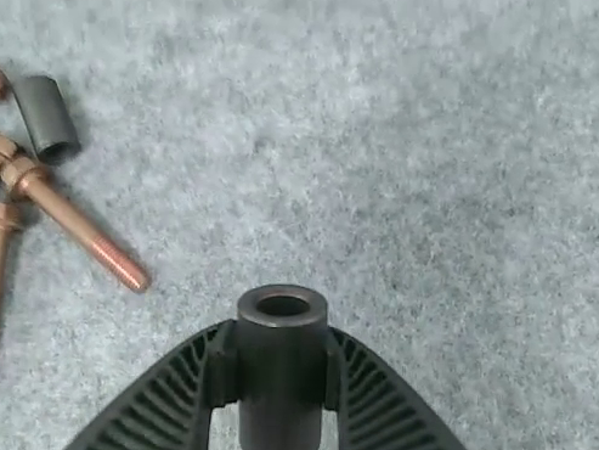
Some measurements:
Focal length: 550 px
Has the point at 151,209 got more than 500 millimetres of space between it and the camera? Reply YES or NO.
NO

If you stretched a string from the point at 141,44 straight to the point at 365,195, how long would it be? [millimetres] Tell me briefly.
As the crow flies, the point at 141,44 to the point at 365,195 is 124 millimetres.

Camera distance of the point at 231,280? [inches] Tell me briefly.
The depth of the point at 231,280 is 8.9 inches.

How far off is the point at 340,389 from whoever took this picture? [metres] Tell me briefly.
In camera coordinates, the point at 340,389 has a depth of 0.108 metres.

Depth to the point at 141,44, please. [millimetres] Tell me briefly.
The distance between the lens and the point at 141,44 is 257 millimetres.

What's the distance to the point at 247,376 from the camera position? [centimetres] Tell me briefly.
The point at 247,376 is at a depth of 12.0 centimetres.

